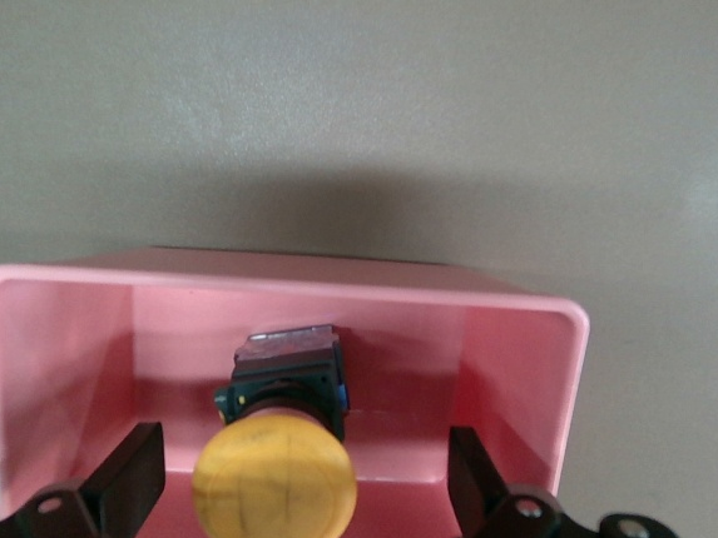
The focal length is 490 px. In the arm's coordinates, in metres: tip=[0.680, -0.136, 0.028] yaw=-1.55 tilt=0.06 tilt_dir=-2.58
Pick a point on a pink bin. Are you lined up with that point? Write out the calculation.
Pink bin: pixel (98, 344)
Where the gripper would land: (310, 438)
Offset right in the picture ≈ -0.067 m
Offset up in the picture ≈ 0.035 m
Picture right, in the arm's axes = (cos(yaw), sin(yaw)) = (cos(-1.55), sin(-1.55)) = (0.021, -1.000)
Picture up, in the arm's axes = (-sin(yaw), cos(yaw)) = (1.000, 0.021)
Move = offset right * picture right + offset up * picture up = -0.067 * (0.021, -1.000) + 0.035 * (1.000, 0.021) = (0.034, 0.068) m
New position = tip + move = (0.680, -0.136) + (0.034, 0.068) = (0.714, -0.068) m
Length of the move = sqrt(0.034^2 + 0.068^2) = 0.076 m
Lined up (within 0.02 m)? 0.076 >= 0.02, so no
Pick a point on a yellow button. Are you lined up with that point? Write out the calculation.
Yellow button: pixel (273, 479)
Where the gripper would land: (310, 438)
Offset right in the picture ≈ -0.007 m
Offset up in the picture ≈ 0.021 m (as if seen from straight overhead; perspective puts the point's pixel below the landing spot)
Picture right, in the arm's axes = (cos(yaw), sin(yaw)) = (cos(-1.55), sin(-1.55)) = (0.021, -1.000)
Picture up, in the arm's axes = (-sin(yaw), cos(yaw)) = (1.000, 0.021)
Move = offset right * picture right + offset up * picture up = -0.007 * (0.021, -1.000) + 0.021 * (1.000, 0.021) = (0.021, 0.007) m
New position = tip + move = (0.680, -0.136) + (0.021, 0.007) = (0.701, -0.129) m
Length of the move = sqrt(0.021^2 + 0.007^2) = 0.022 m
Lined up (within 0.02 m)? 0.022 >= 0.02, so no
